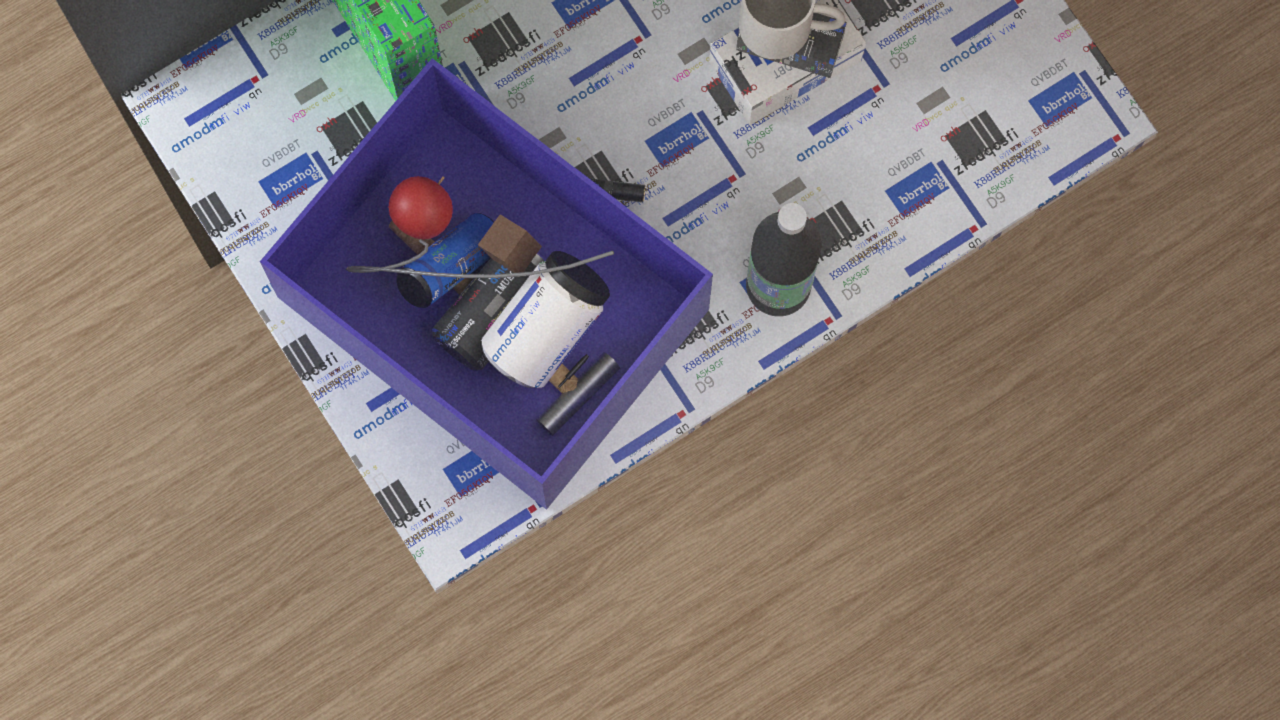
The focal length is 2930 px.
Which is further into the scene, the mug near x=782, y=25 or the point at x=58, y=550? the point at x=58, y=550
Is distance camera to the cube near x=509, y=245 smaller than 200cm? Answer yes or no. no
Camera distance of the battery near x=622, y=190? approximately 340cm
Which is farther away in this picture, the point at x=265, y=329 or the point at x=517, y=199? the point at x=265, y=329
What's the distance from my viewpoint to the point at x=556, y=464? approximately 318cm
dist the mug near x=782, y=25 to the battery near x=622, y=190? approximately 27cm
